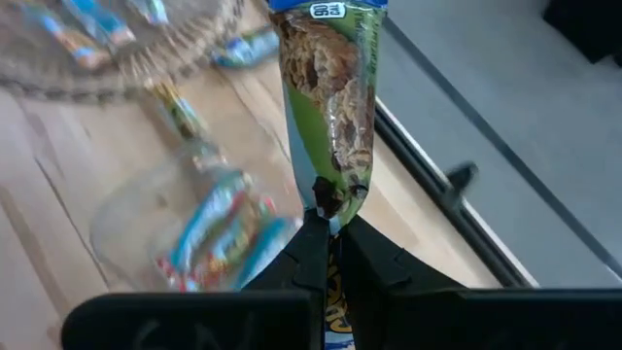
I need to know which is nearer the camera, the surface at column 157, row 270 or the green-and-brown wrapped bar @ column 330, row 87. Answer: green-and-brown wrapped bar @ column 330, row 87
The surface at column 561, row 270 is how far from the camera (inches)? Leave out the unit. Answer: 56.0
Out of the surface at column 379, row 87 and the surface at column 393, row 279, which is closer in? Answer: surface at column 393, row 279
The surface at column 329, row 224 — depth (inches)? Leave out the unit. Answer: 3.7
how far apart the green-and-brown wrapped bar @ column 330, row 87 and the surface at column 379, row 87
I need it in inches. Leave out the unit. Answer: 62.6
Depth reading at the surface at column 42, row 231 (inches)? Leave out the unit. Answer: 12.4
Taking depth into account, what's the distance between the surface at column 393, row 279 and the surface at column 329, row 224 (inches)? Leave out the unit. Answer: 1.3
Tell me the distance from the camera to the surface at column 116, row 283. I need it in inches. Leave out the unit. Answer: 12.2
